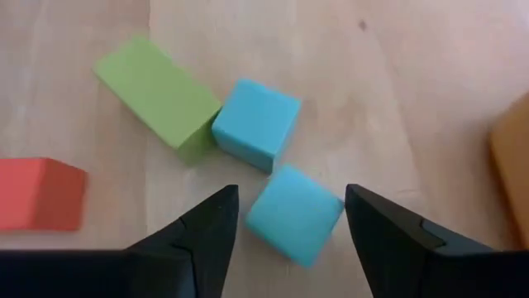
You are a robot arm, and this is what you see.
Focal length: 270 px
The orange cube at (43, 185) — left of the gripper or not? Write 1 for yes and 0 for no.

1

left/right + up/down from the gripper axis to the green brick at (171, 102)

Left: 0.051 m, up: 0.035 m.

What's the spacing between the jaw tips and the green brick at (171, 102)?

0.065 m.

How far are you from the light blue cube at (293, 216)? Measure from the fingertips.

0.008 m.

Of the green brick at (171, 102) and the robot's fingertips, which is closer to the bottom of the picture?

The robot's fingertips.

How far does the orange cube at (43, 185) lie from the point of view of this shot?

0.108 m.

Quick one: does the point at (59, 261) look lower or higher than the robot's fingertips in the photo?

Lower.

